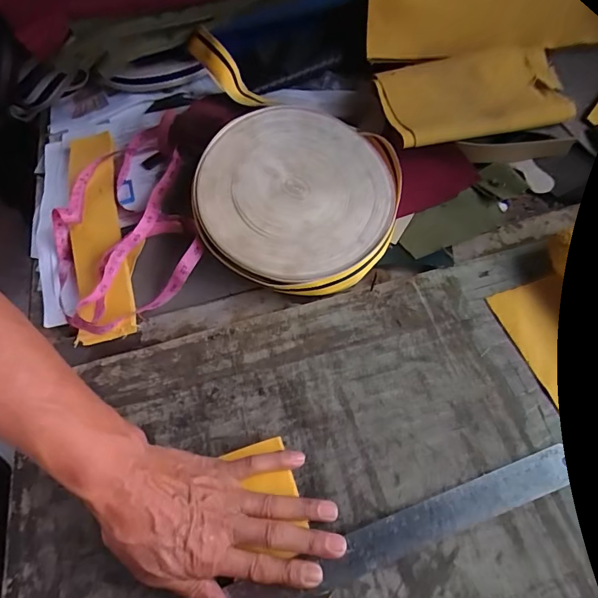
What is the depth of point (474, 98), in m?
0.52
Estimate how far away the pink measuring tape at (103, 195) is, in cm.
48.4
